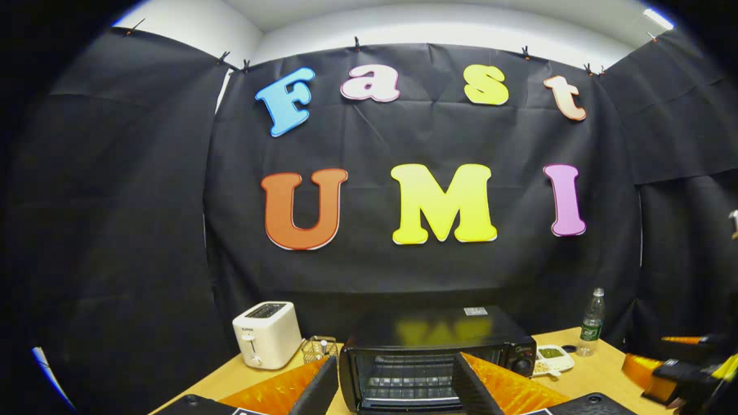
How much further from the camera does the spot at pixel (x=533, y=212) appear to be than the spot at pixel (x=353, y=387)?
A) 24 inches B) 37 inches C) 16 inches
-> C) 16 inches
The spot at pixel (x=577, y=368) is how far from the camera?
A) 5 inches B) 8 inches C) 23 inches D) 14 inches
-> D) 14 inches
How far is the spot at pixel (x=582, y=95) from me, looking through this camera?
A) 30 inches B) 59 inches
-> A) 30 inches
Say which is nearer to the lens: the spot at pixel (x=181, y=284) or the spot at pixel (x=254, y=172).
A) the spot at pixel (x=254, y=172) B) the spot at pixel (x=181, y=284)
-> B) the spot at pixel (x=181, y=284)
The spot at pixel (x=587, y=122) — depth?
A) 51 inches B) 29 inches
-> B) 29 inches
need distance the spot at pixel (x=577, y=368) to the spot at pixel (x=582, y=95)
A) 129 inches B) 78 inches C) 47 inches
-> C) 47 inches
